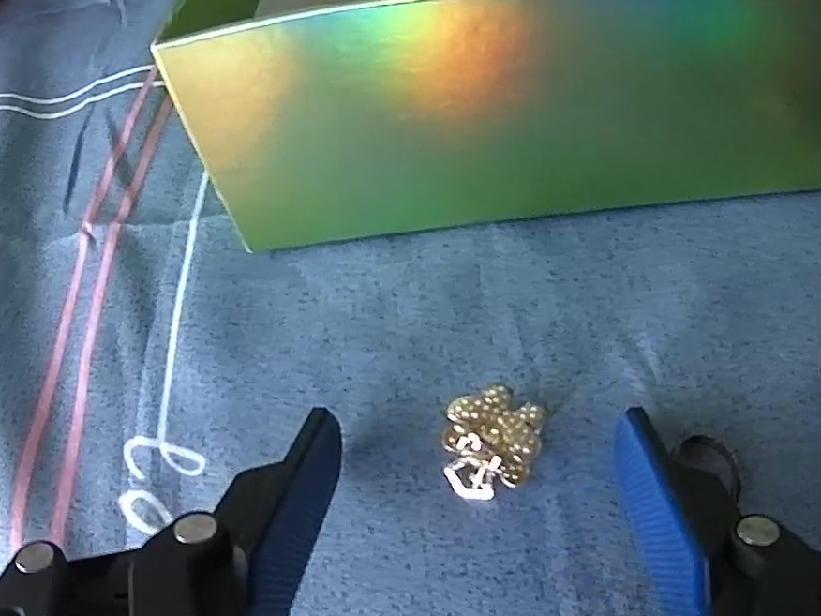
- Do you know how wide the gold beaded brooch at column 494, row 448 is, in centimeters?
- approx. 2.1 centimeters
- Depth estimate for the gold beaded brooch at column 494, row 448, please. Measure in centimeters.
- approx. 11.4 centimeters
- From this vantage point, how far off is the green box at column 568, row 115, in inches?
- approx. 5.2 inches
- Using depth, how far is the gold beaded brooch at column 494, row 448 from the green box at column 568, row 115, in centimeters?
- approx. 7.8 centimeters
